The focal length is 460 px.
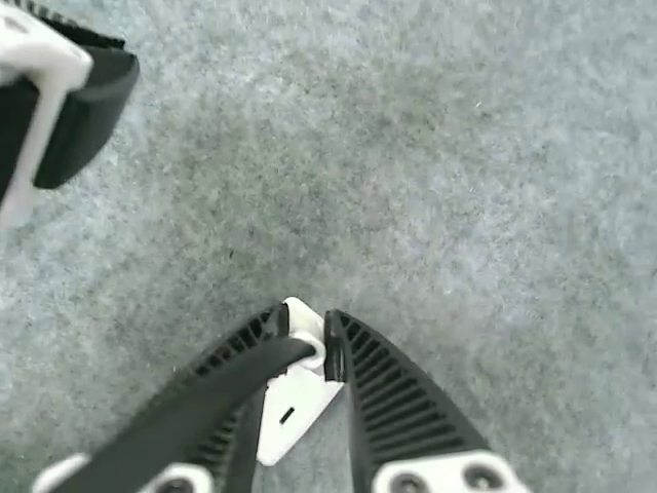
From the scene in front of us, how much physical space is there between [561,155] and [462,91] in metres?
0.05

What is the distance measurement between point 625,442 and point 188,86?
0.24m

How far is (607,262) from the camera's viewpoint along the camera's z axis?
20.3 cm

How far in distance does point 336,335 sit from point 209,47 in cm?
14.5

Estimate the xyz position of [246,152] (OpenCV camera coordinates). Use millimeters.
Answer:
(-33, -38, 198)

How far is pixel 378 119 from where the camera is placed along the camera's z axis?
0.666 ft

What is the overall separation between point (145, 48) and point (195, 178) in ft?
0.20

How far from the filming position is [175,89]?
0.655ft

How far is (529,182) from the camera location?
0.20 metres

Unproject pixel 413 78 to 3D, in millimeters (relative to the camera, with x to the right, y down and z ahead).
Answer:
(40, -72, 206)

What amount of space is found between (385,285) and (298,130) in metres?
0.08

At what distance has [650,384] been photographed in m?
0.20

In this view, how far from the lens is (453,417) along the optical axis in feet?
0.29

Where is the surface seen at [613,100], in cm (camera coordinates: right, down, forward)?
(13.2, -6.4, 21.2)

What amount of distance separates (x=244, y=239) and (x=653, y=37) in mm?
208

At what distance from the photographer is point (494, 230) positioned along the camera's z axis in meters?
0.20

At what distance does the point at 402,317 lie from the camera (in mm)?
196

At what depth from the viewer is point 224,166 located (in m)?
0.20
